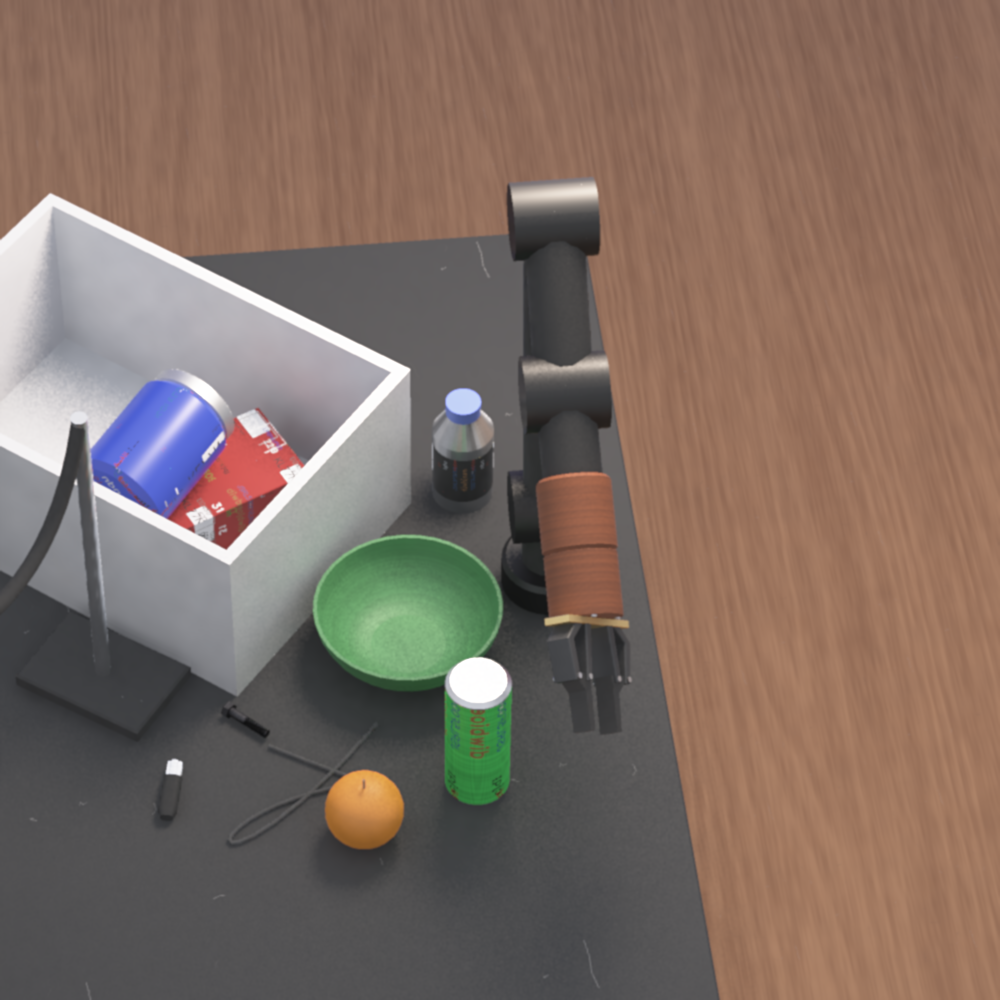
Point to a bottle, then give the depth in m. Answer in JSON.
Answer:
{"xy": [462, 454], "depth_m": 3.465}

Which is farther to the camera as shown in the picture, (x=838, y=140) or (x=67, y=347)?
(x=838, y=140)

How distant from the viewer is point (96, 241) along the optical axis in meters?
3.524

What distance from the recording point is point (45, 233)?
3537 mm

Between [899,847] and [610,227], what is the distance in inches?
37.04

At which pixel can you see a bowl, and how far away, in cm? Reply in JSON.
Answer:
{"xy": [407, 611], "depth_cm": 344.2}

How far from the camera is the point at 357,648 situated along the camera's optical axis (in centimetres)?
341.2

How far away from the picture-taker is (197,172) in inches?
188.38

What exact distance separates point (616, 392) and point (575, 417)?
1.387 metres

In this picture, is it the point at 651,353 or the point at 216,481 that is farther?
the point at 651,353

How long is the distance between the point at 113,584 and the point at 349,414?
0.852 feet

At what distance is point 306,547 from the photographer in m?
3.375

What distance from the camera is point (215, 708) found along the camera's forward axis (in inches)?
132.88

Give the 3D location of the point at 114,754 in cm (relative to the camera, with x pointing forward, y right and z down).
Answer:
(334.2, -31.9, 21.1)

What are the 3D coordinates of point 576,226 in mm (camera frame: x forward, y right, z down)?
(3172, 60, -215)

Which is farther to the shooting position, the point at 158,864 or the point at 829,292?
the point at 829,292

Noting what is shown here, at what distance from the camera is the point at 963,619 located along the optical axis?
4343 mm

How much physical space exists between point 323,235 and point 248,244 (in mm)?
88

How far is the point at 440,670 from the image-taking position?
3.398 meters
